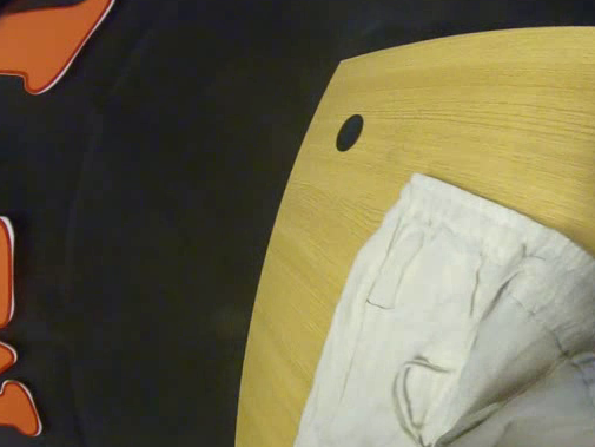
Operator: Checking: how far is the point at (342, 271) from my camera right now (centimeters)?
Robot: ~40.3 centimeters.
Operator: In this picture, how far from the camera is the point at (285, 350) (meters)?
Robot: ~0.488 meters.
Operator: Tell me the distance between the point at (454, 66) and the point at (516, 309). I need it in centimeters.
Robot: ~28.8 centimeters.
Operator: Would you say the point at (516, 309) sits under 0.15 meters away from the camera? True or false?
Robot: False.
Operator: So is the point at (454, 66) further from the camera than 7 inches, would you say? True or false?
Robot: True.
